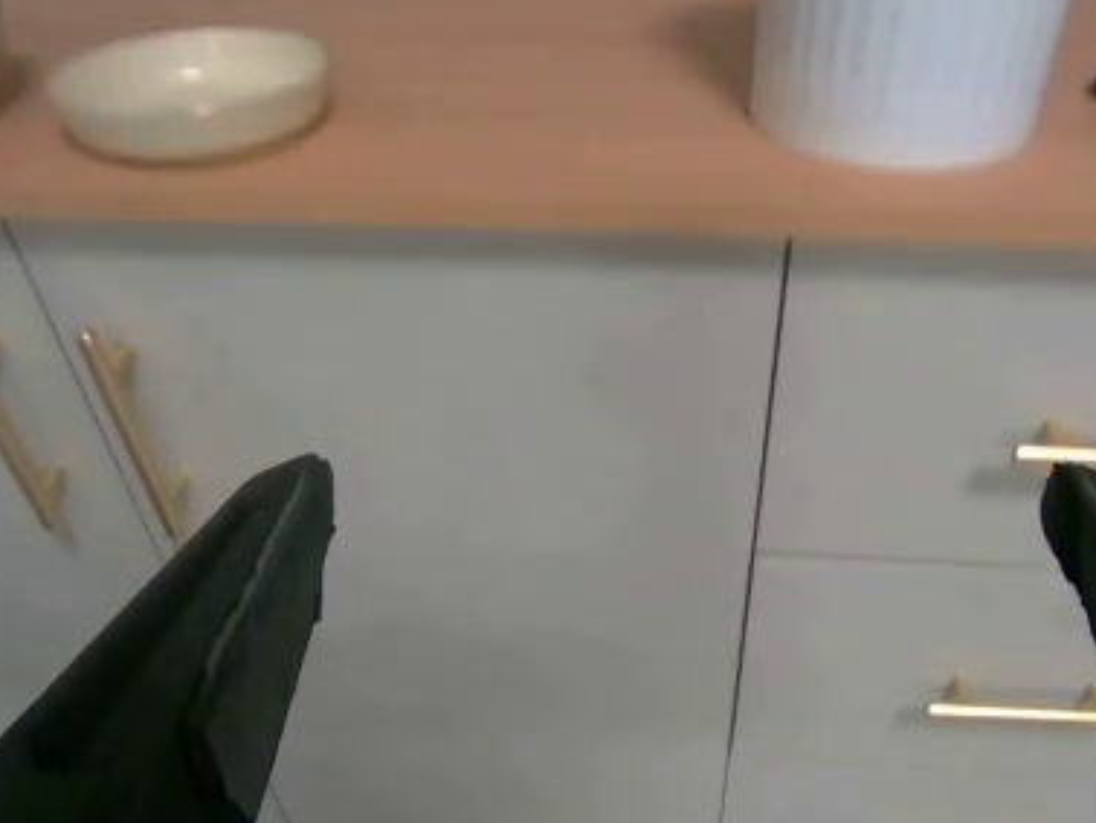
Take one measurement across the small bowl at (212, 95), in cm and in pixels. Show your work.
Physical span ≈ 12.0 cm
Edges: (50, 95), (326, 95)
Span in the image = 326 − 50 = 276 px
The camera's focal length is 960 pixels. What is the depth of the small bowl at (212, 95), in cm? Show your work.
Distance from the camera = focal length × physical span ÷ span in the image = 960 × 12.0 ÷ 276 = 41.7 cm
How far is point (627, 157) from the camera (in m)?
0.403
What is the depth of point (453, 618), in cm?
60.6
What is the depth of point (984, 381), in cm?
45.3
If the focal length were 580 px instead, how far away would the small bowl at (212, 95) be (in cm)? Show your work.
Distance from the camera = focal length × physical span ÷ span in the image = 580 × 12.0 ÷ 276 = 25.2 cm
